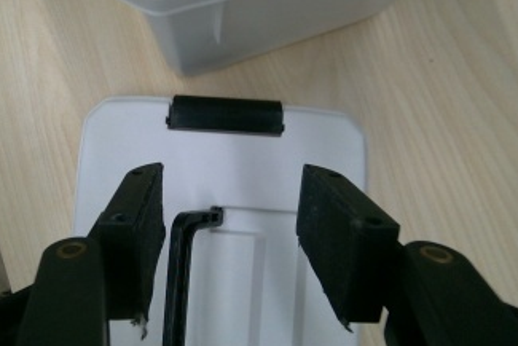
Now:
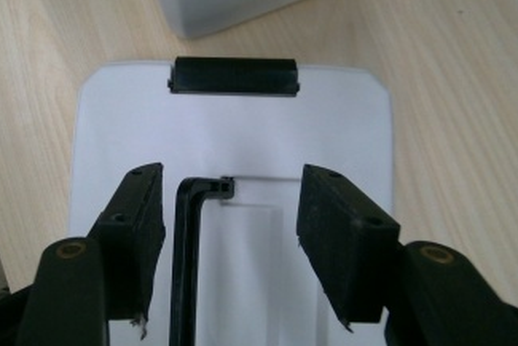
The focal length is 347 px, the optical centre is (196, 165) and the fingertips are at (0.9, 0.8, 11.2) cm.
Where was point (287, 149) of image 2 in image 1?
[273, 182]
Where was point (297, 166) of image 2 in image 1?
[280, 197]
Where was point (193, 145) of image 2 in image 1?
[187, 179]
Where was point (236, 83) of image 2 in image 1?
[228, 122]
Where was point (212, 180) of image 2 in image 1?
[203, 213]
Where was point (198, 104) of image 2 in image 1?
[193, 140]
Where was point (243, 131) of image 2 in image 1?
[232, 166]
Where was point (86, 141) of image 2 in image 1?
[90, 169]
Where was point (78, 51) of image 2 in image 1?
[83, 82]
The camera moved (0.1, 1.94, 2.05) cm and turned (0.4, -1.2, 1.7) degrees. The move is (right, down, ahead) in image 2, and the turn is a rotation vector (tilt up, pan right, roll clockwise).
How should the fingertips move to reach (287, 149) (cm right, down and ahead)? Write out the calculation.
In image 1: (273, 182)
Lens distortion: small
Without the rotation = (273, 182) rotated by (-0.4, 1.2, -1.7) degrees = (281, 182)
Shift in y = 182 - 149 = 33 px
Pixels from centre = 182 - 165 = 17 px
Depth = (focal length * move down - pixels from centre * move ahead) / shift = (347 * 1.94 - 17 * 2.05) / 33 = (673.18 - 34.85) / 33 = 638.33 / 33 = 19.3 cm
Right of the camera = (x - centre x) * depth / focal length = (287 - 196) * 19.3 / 347 = 5.1 cm
Down from the camera = (y - centre y) * depth / focal length = (149 - 165) * 19.3 / 347 = -0.9 cm
From the fingertips = (right, down, depth) - fingertips = (5.1, -0.9, 19.3) - (0.9, 0.8, 11.2) = (4.2, -1.7, 8.1) cm
Between the fingers? no
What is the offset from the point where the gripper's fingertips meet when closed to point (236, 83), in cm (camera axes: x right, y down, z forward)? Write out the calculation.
In image 1: (228, 122)
Lens distortion: small
Without the rotation = (228, 122) rotated by (-0.4, 1.2, -1.7) degrees = (234, 123)
Shift in y = 123 - 83 = 40 px
Pixels from centre = 123 - 165 = -42 px
Depth = (focal length * move down - pixels from centre * move ahead) / shift = (347 * 1.94 - (-42) * 2.05) / 40 = (673.18 - (-86.1)) / 40 = 759.28 / 40 = 19.0 cm
Right of the camera = (x - centre x) * depth / focal length = (236 - 196) * 19.0 / 347 = 2.2 cm
Down from the camera = (y - centre y) * depth / focal length = (83 - 165) * 19.0 / 347 = -4.5 cm
From the fingertips = (right, down, depth) - fingertips = (2.2, -4.5, 19.0) - (0.9, 0.8, 11.2) = (1.3, -5.3, 7.8) cm
Between the fingers? no
